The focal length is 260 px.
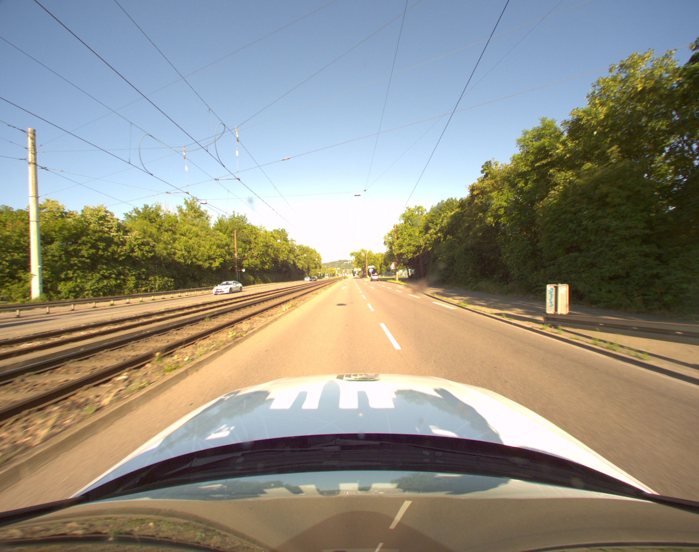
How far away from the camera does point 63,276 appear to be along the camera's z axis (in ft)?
64.1

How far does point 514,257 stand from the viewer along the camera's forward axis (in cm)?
1527

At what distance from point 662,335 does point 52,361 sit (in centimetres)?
1040

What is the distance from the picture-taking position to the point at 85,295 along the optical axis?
20652 millimetres

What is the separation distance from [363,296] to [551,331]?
12.6 m

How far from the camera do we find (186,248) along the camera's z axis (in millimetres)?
36589

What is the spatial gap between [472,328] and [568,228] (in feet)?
22.4

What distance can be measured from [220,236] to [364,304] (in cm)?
4471

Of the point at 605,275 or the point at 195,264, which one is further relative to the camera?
the point at 195,264

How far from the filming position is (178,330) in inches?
287

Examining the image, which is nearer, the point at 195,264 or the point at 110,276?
the point at 110,276

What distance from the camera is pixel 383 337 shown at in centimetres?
621

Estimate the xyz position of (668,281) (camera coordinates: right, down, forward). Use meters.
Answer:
(9.07, 0.21, 7.56)

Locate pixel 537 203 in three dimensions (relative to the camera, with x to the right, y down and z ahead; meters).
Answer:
(8.68, -3.29, 12.39)

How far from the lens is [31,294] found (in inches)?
719

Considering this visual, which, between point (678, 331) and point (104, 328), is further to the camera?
point (104, 328)

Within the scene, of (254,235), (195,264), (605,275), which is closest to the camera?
(605,275)

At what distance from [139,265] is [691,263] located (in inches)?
1461

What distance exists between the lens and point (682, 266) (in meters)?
7.23

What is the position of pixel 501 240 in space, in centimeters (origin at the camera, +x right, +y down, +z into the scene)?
(1072, -248, 1906)

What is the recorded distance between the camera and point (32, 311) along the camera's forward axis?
15.3 metres

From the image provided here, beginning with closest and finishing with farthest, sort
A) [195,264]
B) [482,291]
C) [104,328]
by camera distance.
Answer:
[104,328] → [482,291] → [195,264]

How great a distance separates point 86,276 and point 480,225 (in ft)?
104
